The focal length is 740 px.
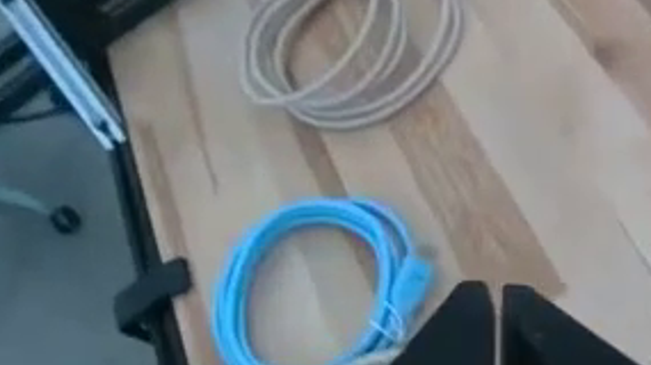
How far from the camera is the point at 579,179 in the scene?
41.4 centimetres

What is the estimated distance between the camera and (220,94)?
0.59 metres

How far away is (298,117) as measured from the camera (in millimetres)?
534

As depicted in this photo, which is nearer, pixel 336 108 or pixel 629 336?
pixel 629 336

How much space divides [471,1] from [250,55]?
0.556 ft

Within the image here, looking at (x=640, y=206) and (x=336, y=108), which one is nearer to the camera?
(x=640, y=206)

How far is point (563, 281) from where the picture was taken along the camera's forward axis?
39.4cm

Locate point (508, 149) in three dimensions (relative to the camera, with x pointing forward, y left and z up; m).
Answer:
(0.445, -0.113, 0.020)

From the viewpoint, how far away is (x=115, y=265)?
1.81 meters

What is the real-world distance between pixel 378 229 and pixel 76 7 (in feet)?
1.20

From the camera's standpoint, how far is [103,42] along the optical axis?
679 millimetres

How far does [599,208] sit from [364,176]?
15.6cm

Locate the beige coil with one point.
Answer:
[352,35]

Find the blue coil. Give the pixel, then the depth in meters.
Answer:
(314,302), 0.466 meters

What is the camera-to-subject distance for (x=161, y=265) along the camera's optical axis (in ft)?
1.74

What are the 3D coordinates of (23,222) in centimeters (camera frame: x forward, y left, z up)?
(202.6, 76.6, -10.3)

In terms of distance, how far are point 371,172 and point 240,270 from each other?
10.5 cm

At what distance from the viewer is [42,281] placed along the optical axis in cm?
189.8
